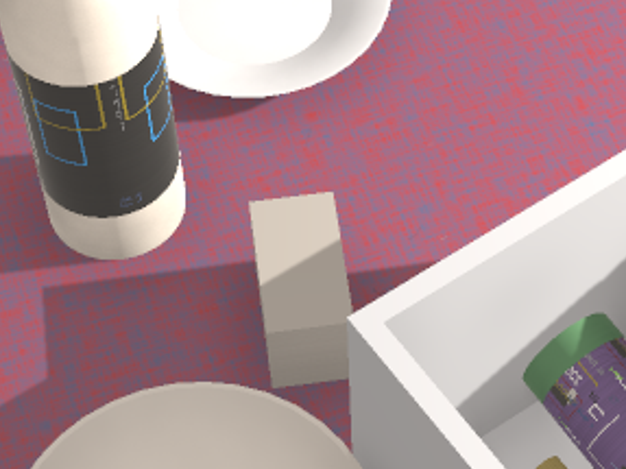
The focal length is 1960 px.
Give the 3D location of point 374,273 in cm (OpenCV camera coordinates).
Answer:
(3.3, 2.1, 105.2)

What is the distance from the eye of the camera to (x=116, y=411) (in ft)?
3.132

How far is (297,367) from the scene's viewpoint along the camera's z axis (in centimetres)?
100.0

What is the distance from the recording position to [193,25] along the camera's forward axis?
1.149m

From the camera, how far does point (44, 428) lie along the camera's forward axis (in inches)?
39.58

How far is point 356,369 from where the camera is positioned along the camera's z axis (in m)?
0.863

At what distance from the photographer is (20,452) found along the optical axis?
39.29 inches

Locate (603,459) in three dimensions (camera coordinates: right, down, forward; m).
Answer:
(0.126, 0.098, 0.847)

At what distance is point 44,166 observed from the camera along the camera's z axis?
3.324ft

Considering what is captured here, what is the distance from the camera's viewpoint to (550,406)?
86.5 centimetres

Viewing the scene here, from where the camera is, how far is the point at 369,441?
90.3cm
